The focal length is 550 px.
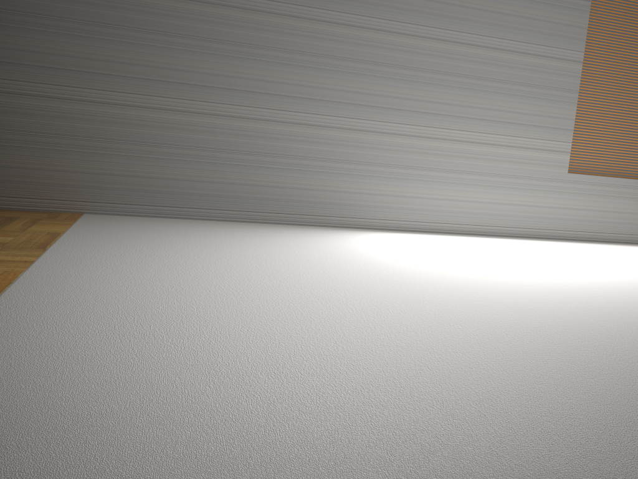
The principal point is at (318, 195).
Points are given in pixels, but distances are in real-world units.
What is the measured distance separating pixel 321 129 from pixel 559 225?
2.61 m

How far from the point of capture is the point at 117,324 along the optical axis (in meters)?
1.99

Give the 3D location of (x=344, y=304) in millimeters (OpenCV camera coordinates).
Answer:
(115, 497, 2506)

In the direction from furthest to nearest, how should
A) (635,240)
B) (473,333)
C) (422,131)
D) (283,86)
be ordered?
(635,240), (422,131), (283,86), (473,333)

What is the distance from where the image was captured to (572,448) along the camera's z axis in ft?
4.64

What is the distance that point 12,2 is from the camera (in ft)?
13.1

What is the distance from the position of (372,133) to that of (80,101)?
238 cm

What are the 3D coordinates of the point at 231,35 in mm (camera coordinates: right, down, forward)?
(-704, -1286, 4428)

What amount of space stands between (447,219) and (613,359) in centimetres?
303

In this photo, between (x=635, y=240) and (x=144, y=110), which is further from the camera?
(x=635, y=240)

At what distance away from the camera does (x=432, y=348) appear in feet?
6.72

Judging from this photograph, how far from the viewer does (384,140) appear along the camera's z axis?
16.0 ft

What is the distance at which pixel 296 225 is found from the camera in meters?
4.75

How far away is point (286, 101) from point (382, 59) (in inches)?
36.6

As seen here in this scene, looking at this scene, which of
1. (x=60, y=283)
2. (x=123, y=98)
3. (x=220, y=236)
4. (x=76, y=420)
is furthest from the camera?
(x=123, y=98)

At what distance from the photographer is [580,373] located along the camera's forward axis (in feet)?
6.37

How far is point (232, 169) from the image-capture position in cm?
455

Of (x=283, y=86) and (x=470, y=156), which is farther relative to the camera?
(x=470, y=156)

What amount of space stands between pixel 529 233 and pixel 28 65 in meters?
4.59

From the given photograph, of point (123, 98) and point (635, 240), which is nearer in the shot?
point (123, 98)

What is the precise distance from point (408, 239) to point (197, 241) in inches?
70.5

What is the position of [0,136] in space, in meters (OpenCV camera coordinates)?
(-2.36, -0.43, 4.08)

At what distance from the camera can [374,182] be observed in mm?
4892
